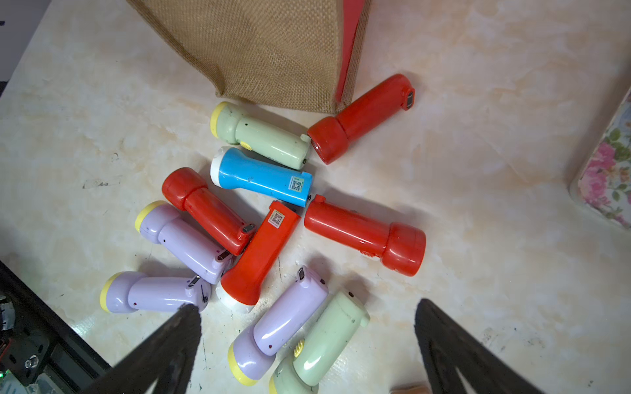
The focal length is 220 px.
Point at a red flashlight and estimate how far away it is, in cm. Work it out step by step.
Position in the image: (395, 241)
Endpoints: (307, 210), (423, 256)
Span in the image = sqrt((423 - 307)^2 + (256 - 210)^2) = 125 px
Physical span ≈ 12.0 cm
Depth = focal length * physical span / span in the image = 220 * 12.0 / 125 = 21.1 cm
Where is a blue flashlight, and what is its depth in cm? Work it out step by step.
Position in the image: (237, 171)
Endpoints: (211, 163), (310, 187)
Span in the image = sqrt((310 - 211)^2 + (187 - 163)^2) = 102 px
Physical span ≈ 11.5 cm
Depth = focal length * physical span / span in the image = 220 * 11.5 / 102 = 24.8 cm
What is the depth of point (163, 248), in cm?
30.5
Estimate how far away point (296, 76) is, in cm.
25.3
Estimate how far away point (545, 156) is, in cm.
23.5
